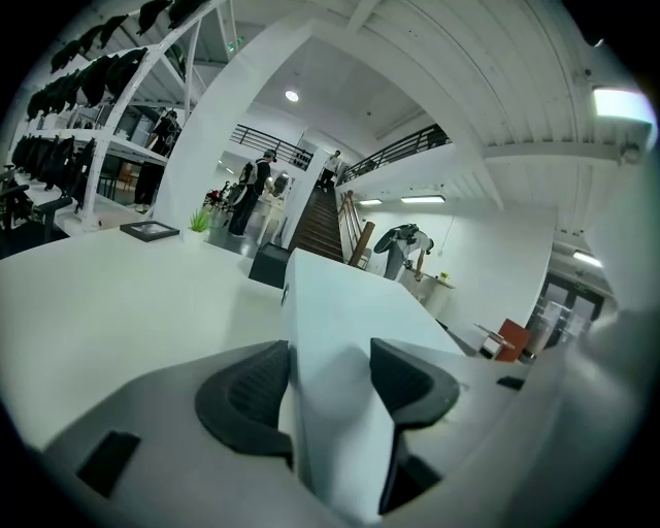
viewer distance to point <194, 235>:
1.2 feet
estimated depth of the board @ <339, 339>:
0.4 feet
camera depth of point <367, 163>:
17.3 feet
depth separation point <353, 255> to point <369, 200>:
5.6 feet
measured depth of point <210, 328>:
0.6 feet
